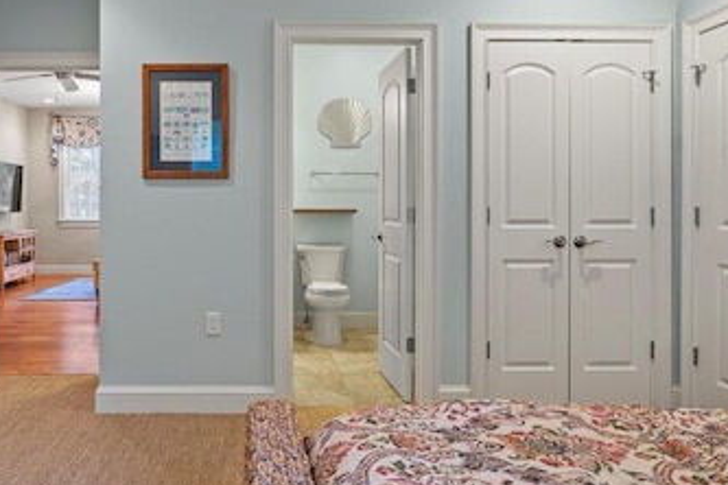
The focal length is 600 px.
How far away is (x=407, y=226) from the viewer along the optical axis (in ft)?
11.4

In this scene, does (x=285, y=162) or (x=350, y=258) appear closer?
(x=285, y=162)

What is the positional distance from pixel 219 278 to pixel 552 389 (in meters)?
1.87

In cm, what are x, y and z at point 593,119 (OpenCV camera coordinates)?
(118, -67, 342)

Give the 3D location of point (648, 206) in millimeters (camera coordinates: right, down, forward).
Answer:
(1457, -203, 3486)

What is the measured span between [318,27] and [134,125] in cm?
110

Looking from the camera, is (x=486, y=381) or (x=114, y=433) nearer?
(x=114, y=433)

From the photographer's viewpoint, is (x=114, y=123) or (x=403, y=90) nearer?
(x=114, y=123)

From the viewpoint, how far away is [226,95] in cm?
306

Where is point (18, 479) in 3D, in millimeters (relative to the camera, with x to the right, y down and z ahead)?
(-1397, 958, 2268)

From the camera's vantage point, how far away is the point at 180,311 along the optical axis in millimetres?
3085

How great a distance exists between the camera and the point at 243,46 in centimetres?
308

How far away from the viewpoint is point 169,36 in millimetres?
2999

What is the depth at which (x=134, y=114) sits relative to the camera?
9.80 feet

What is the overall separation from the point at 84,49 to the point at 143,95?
0.89 m

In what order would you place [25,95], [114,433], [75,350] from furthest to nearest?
[25,95] > [75,350] > [114,433]

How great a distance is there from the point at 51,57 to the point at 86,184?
5.75m

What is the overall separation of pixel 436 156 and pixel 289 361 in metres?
1.34

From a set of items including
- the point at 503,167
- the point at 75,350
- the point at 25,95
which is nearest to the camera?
the point at 503,167

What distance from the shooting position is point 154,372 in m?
3.08

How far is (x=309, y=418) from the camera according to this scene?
3213mm

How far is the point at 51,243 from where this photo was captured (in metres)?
8.47

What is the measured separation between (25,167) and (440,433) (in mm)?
8869
